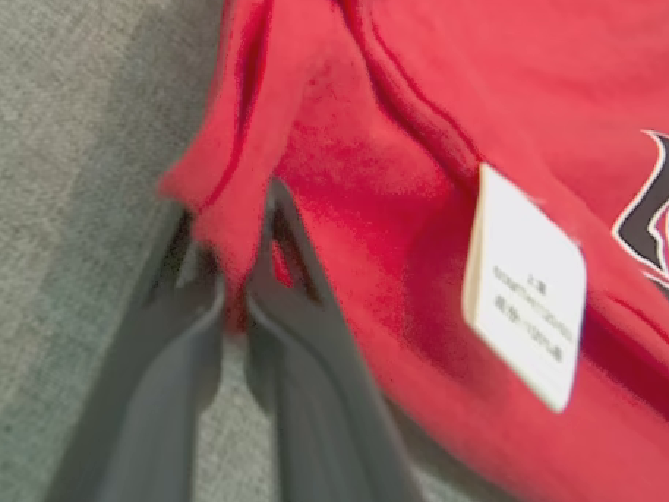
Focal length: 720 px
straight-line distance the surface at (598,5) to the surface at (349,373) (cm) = 20.4
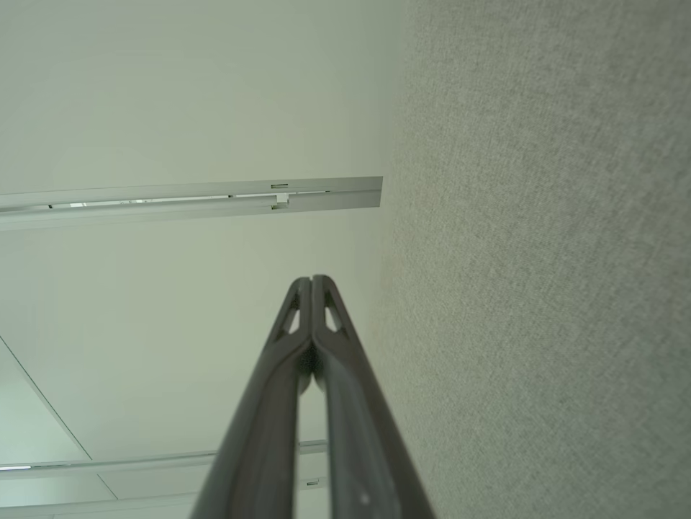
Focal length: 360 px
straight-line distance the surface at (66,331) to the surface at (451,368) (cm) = 93.2
